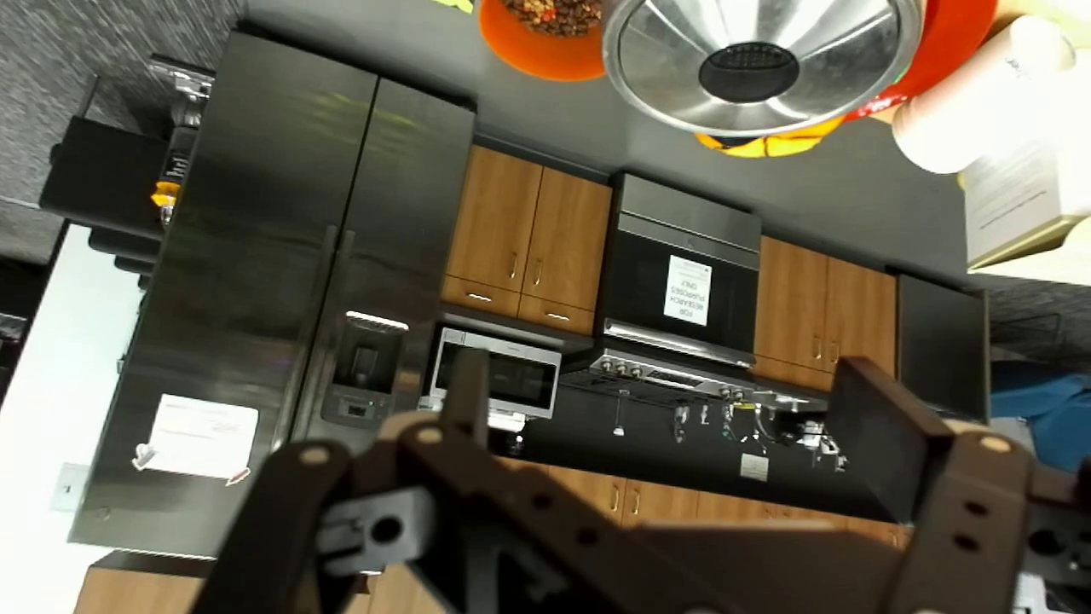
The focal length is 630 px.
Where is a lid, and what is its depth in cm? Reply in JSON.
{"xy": [733, 66], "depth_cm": 25.0}
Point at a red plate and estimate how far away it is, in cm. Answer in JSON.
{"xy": [956, 31], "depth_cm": 47.9}
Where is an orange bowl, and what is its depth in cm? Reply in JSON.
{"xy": [555, 58], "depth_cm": 54.0}
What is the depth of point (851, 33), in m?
0.226
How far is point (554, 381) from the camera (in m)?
3.229
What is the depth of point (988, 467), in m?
0.109
